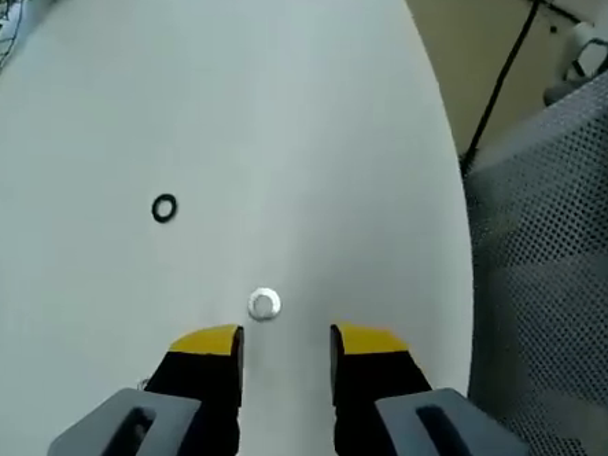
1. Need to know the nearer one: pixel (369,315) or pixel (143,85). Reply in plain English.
It looks like pixel (369,315) is nearer.
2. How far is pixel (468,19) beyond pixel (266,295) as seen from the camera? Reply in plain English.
92.7 cm more distance.
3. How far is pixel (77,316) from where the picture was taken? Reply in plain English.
Roughly 15.7 cm from the viewpoint.
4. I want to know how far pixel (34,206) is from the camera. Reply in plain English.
Approximately 17.8 cm.
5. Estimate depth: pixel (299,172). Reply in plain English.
Its depth is about 17.4 cm.
